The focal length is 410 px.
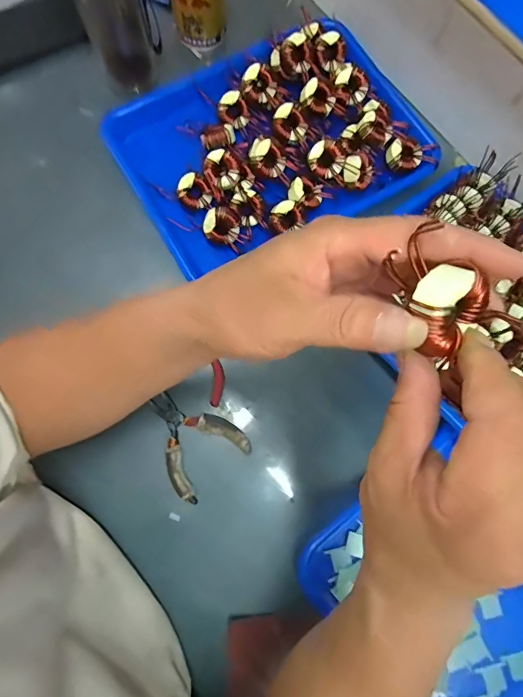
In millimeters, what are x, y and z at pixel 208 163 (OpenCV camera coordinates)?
(-57, -200, 437)

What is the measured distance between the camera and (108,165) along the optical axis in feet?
1.971

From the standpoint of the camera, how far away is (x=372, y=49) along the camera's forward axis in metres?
0.506

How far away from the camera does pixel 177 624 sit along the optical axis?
39.5 cm

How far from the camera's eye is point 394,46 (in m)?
0.487

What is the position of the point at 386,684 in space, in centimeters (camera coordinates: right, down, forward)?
(6.9, 18.5, 22.7)

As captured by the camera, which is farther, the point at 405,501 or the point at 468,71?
the point at 468,71

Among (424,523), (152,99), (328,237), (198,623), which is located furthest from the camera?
(152,99)

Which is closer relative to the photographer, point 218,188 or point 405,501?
point 405,501

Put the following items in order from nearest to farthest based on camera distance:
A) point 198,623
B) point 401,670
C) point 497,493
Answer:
point 497,493 → point 401,670 → point 198,623

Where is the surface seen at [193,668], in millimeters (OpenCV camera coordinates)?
(-62, 292, 380)

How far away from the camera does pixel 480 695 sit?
373mm

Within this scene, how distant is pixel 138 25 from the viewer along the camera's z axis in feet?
1.467

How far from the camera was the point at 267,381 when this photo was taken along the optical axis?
18.67 inches

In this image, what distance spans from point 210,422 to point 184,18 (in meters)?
0.483

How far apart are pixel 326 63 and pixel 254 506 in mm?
520

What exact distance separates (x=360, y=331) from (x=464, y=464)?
0.214 ft

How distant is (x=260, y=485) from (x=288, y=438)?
59mm

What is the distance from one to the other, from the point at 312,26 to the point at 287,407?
1.504 feet

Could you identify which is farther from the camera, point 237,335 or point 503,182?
point 503,182

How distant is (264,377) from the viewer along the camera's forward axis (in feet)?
1.557

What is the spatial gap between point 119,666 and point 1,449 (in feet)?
0.609

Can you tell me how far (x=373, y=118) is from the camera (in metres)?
0.453
